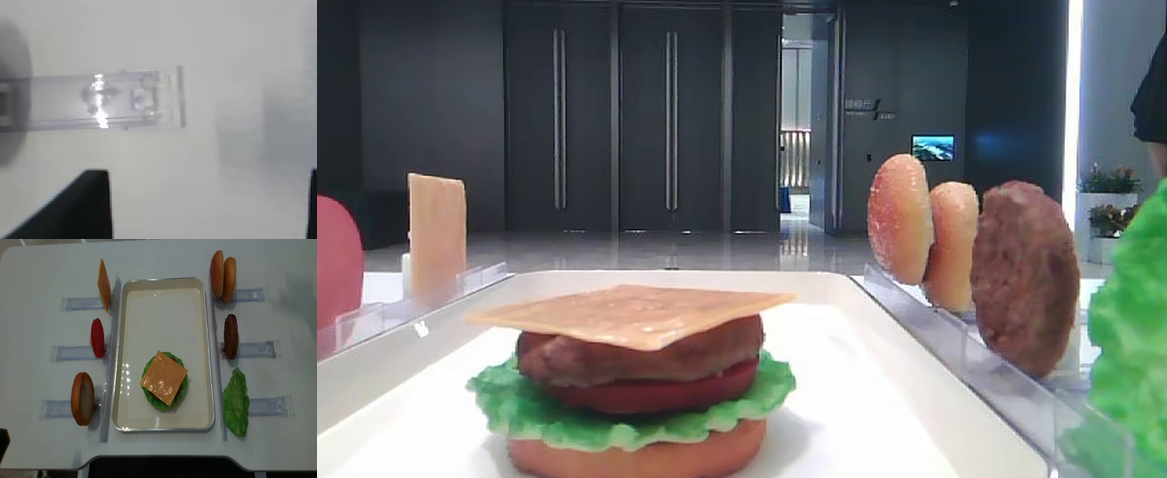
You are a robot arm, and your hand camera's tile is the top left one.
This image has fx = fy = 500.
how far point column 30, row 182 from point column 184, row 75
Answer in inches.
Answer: Estimated: 4.6 inches.
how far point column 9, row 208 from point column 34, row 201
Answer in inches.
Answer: Estimated: 0.6 inches.
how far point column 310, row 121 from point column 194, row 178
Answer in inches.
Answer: Estimated: 3.1 inches.
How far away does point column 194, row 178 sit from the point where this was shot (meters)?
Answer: 0.311 meters, roughly.
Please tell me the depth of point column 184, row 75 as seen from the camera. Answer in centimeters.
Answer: Looks like 31.0 centimeters.
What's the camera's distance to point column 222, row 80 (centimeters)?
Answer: Maybe 30.7 centimeters.
